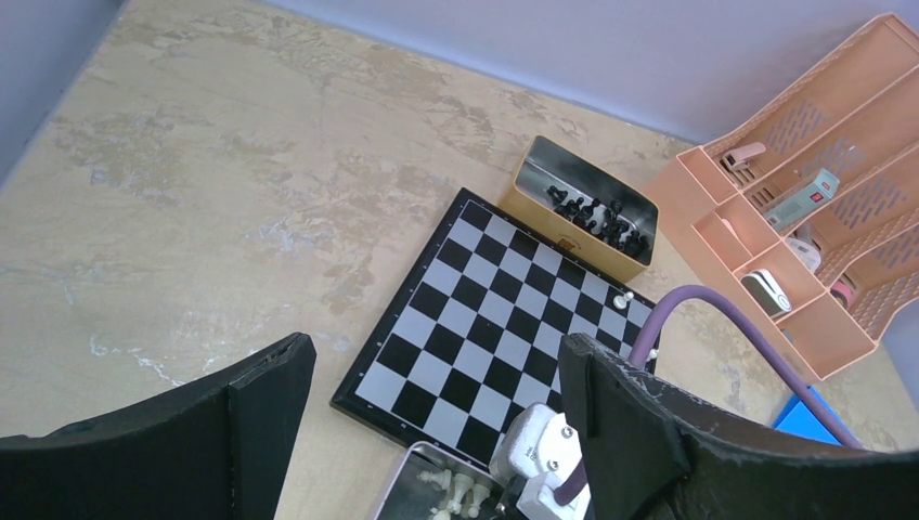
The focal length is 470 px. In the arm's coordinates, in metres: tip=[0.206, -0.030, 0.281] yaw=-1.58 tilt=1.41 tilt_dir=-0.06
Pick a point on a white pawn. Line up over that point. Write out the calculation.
White pawn: at (429, 477)
Going straight down, the gripper lands at: (335, 473)
Offset right in the image ≈ 0.075 m
Offset up in the image ≈ 0.001 m
Image right, in the arm's axes = (cos(yaw), sin(yaw)) = (cos(-1.58), sin(-1.58)) = (-0.009, -1.000)
Image up, in the arm's axes = (-sin(yaw), cos(yaw)) = (1.000, -0.009)
Move = offset right * image right + offset up * image up = 0.075 * (-0.009, -1.000) + 0.001 * (1.000, -0.009) = (0.000, -0.075) m
Goal = tip + move = (0.206, -0.030) + (0.000, -0.075) = (0.206, -0.105) m
Distance to move = sqrt(0.000^2 + (-0.075)^2) = 0.075 m
Lined up to begin with (within 0.02 m)? 0.075 >= 0.02, so no
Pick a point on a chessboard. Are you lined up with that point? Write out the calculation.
Chessboard: at (454, 367)
Going straight down, the gripper lands at: (335, 473)
Offset right in the image ≈ 0.090 m
Offset up in the image ≈ 0.092 m
Image right, in the arm's axes = (cos(yaw), sin(yaw)) = (cos(-1.58), sin(-1.58)) = (-0.009, -1.000)
Image up, in the arm's axes = (-sin(yaw), cos(yaw)) = (1.000, -0.009)
Move = offset right * image right + offset up * image up = 0.090 * (-0.009, -1.000) + 0.092 * (1.000, -0.009) = (0.091, -0.091) m
Goal = tip + move = (0.206, -0.030) + (0.091, -0.091) = (0.297, -0.121) m
Distance to move = sqrt(0.091^2 + (-0.091)^2) = 0.129 m
Lined up (within 0.02 m)? 0.129 >= 0.02, so no
